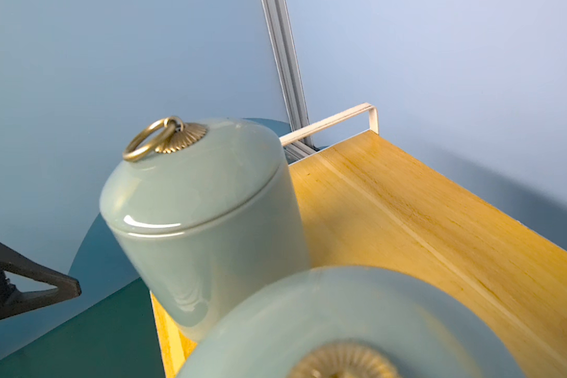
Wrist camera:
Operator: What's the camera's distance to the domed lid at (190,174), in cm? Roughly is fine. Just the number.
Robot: 13
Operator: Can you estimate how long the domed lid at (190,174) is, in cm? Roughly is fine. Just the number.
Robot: 7
